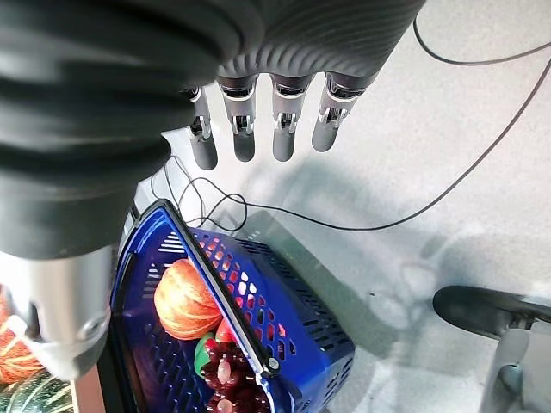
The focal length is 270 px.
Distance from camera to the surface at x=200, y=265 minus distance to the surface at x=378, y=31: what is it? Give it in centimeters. In this image, the surface at x=200, y=265 is behind the surface at x=378, y=31 by roughly 30.3 cm.
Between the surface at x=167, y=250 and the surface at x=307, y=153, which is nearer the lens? Between the surface at x=307, y=153 and the surface at x=167, y=250, the one closer to the camera is the surface at x=167, y=250.
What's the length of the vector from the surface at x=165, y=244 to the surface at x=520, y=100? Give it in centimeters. Measured point to point, the surface at x=165, y=244 and the surface at x=520, y=100 are 72.3 cm apart.
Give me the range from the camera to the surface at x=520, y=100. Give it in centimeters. The scene depth at the surface at x=520, y=100 is 47.4 cm.
